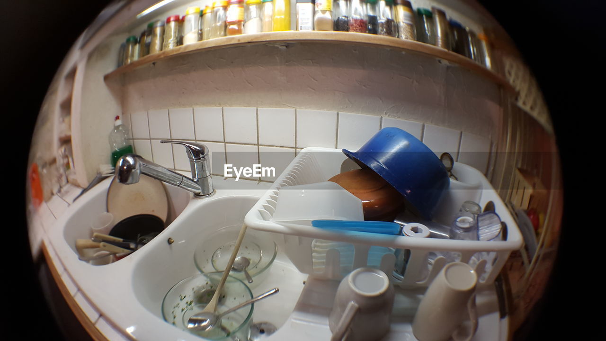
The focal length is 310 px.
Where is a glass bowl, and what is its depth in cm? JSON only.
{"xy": [198, 300], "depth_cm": 61.8}
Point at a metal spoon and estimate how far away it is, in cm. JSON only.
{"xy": [215, 318], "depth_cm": 58.4}
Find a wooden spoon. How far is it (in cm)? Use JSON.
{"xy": [225, 273], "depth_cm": 60.9}
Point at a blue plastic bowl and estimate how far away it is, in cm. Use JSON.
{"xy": [405, 168], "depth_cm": 52.4}
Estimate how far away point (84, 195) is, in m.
0.60
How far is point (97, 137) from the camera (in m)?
0.58
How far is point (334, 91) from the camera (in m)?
0.54
